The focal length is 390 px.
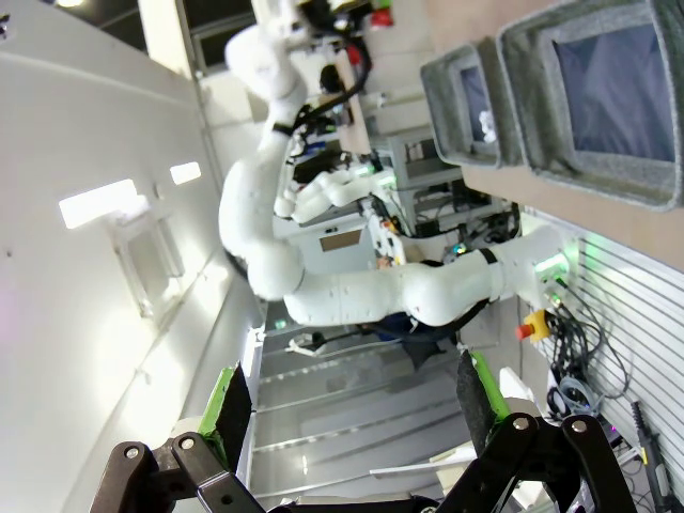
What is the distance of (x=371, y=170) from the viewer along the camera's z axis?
2.387 m

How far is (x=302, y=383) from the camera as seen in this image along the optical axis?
4702 millimetres

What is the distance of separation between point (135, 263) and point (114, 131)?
1.096 m

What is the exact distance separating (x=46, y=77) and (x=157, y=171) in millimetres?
1700

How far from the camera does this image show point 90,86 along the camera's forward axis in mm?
2291

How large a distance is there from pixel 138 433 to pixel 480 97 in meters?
2.532

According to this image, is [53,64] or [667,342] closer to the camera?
[667,342]

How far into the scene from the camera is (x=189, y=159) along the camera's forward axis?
4.400 metres

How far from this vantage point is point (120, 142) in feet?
8.975

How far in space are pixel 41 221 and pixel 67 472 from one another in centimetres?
130.3

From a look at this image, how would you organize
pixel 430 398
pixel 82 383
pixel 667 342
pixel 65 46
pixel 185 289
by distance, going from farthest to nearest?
pixel 430 398 → pixel 185 289 → pixel 65 46 → pixel 82 383 → pixel 667 342

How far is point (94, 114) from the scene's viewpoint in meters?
2.356

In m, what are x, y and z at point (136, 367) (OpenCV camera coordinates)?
(-1.386, 0.693, 2.360)

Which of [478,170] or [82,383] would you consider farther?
[82,383]

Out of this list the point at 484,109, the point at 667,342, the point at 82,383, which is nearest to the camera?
the point at 667,342

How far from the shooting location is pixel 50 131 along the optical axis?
1.797 m

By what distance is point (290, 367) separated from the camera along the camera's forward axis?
4.982m

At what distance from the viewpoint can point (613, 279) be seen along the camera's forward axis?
639 millimetres

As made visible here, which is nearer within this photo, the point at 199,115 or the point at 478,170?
the point at 478,170

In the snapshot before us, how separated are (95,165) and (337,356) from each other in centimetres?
371.8

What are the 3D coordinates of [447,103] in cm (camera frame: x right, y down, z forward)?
(24.2, -36.5, 80.6)

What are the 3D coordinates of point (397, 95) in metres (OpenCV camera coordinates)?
(0.342, -1.010, 2.161)

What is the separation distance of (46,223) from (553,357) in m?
2.344
